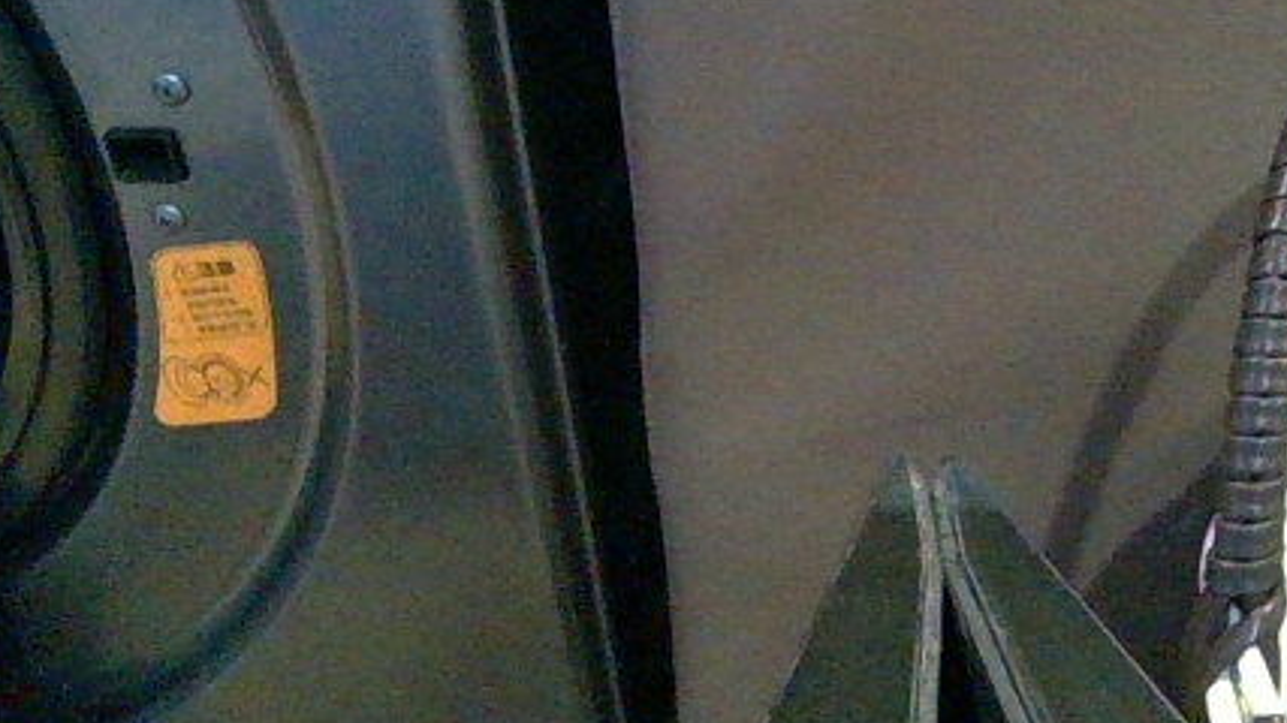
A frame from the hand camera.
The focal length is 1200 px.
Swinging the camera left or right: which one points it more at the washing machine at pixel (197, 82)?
Left.
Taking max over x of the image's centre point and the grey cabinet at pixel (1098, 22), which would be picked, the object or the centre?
The object.
